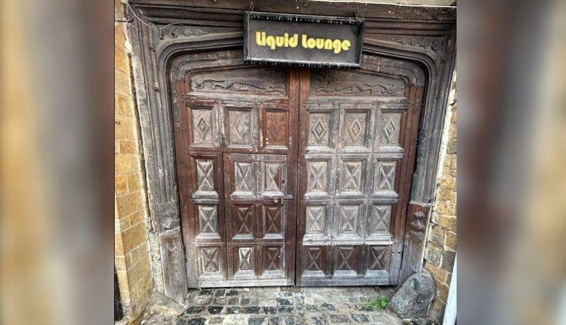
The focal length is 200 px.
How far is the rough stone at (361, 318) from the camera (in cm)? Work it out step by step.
Edges: (351, 317), (368, 316)
Real size ~ 17.1 cm
Size in the image = sqrt((368 - 351)**2 + (317 - 316)**2) = 17 px
Distance from the camera = focal length * real size / size in the image = 200 * 17.1 / 17 = 201.2 cm
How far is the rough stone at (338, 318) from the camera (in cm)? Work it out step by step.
Edges: (330, 319), (349, 319)
Real size ~ 18.8 cm
Size in the image = 349 - 330 = 19 px
Distance from the camera = focal length * real size / size in the image = 200 * 18.8 / 19 = 197.9 cm
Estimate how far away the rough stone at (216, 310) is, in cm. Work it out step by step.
Edges: (207, 309), (223, 308)
Real size ~ 16.7 cm
Size in the image = sqrt((223 - 207)**2 + (309 - 308)**2) = 16 px
Distance from the camera = focal length * real size / size in the image = 200 * 16.7 / 16 = 208.8 cm
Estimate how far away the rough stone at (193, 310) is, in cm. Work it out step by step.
Edges: (185, 311), (204, 308)
Real size ~ 19.9 cm
Size in the image = sqrt((204 - 185)**2 + (311 - 308)**2) = 19 px
Distance from the camera = focal length * real size / size in the image = 200 * 19.9 / 19 = 209.5 cm
